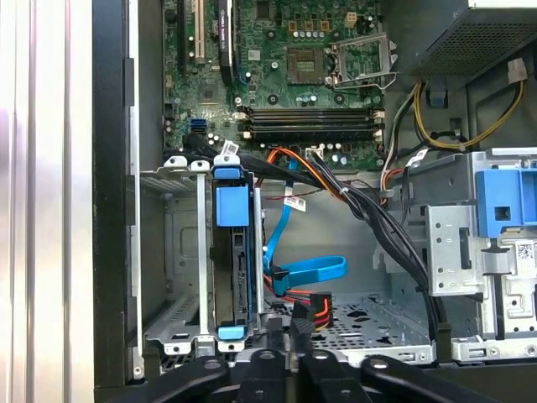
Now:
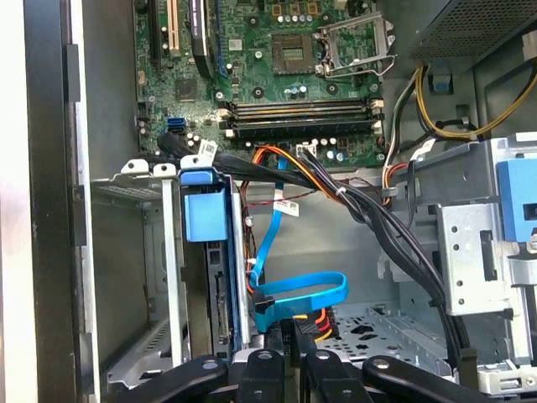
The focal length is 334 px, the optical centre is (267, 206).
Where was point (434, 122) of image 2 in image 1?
[429, 133]
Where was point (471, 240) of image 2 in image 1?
[451, 235]
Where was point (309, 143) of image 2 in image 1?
[316, 147]
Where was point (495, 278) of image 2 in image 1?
[470, 267]
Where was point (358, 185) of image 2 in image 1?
[359, 186]
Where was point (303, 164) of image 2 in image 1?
[311, 165]
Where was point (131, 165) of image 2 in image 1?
[172, 161]
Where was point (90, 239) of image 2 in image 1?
[138, 220]
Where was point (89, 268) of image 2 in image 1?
[136, 243]
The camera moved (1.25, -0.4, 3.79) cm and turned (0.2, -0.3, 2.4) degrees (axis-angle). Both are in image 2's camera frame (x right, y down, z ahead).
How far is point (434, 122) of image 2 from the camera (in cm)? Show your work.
In image 1: (429, 133)
Lens distortion: small
Without the rotation = (429, 133) rotated by (-0.2, 0.3, -2.4) degrees = (428, 127)
Parallax in x = 428 - 434 = -6 px, too small to triangulate
Depth by eye ≈ 34.9 cm
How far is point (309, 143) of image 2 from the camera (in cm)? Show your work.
In image 1: (316, 147)
Lens distortion: small
Without the rotation = (316, 147) rotated by (-0.2, 0.3, -2.4) degrees = (315, 146)
Parallax in x = 315 - 309 = 6 px, too small to triangulate
Depth by eye ≈ 32.6 cm
